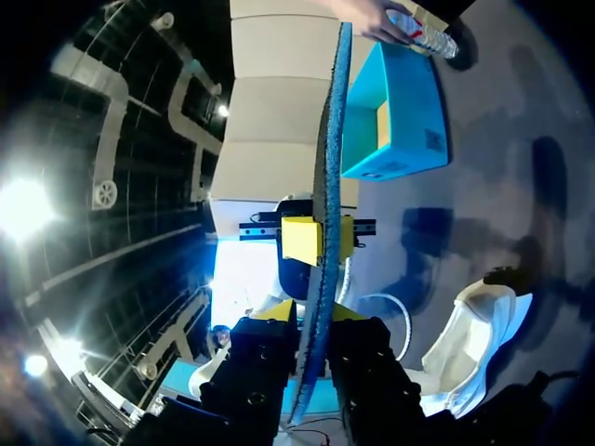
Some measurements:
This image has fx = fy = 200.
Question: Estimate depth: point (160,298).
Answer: 3.588 m

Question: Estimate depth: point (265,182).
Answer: 1.788 m

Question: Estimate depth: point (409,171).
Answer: 0.426 m

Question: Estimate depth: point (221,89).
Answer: 4.293 m

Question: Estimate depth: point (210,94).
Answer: 4.100 m

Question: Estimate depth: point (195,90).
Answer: 3.500 m

